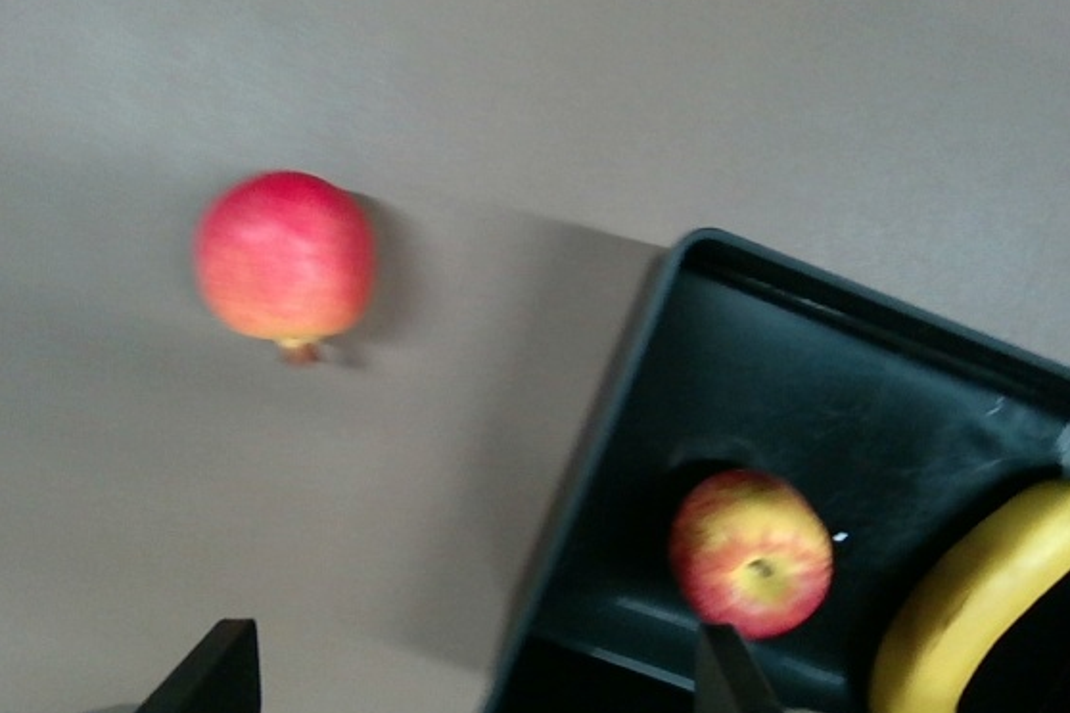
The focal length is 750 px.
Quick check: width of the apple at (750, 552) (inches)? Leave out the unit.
2.7

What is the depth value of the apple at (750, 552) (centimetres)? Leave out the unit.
32.1

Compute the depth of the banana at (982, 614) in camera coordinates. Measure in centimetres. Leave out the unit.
34.6

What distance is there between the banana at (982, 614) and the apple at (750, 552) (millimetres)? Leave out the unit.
125

